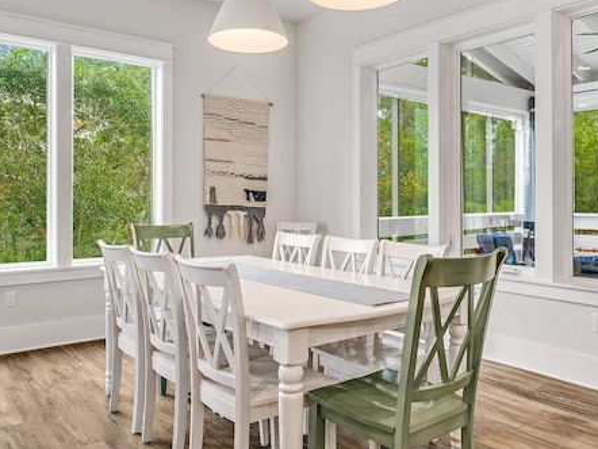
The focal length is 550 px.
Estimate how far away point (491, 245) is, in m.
4.004
